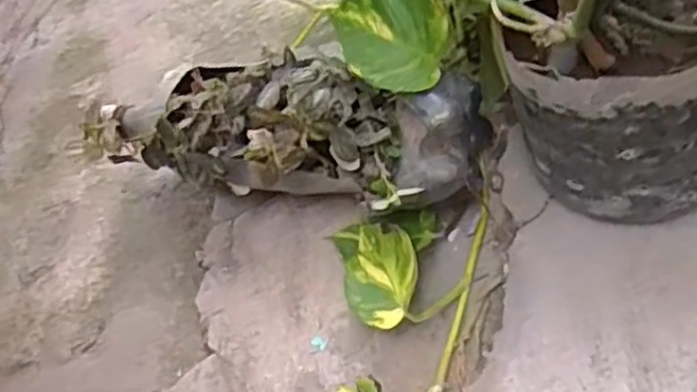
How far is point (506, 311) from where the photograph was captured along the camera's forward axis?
52.6cm

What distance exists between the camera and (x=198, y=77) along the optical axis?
596 mm

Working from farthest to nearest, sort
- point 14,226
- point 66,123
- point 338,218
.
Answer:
point 66,123, point 14,226, point 338,218

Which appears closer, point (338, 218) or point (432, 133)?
point (432, 133)

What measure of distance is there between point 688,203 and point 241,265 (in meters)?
0.321

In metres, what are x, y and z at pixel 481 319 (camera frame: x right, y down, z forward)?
(0.092, 0.087, 0.528)

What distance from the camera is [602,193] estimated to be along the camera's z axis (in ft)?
1.607

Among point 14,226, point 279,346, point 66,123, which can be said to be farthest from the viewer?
point 66,123

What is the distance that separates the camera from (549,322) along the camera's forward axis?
50.9 centimetres

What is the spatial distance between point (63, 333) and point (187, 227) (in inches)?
5.41

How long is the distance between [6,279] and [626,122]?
55.4 centimetres

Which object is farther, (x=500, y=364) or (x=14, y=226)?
(x=14, y=226)

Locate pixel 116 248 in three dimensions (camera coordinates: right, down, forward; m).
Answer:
(-0.208, 0.047, 0.655)

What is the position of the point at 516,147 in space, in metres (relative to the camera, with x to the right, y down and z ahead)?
(0.129, -0.038, 0.590)

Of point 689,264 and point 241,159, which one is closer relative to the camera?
point 689,264

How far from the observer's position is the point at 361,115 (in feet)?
1.719

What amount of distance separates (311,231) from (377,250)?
0.074 metres

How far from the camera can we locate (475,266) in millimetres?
545

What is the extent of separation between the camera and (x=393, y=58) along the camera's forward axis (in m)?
0.520

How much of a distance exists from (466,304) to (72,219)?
1.281 ft

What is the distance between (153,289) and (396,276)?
21.2 cm

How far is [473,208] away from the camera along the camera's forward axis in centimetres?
56.8

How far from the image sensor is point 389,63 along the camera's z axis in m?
0.519
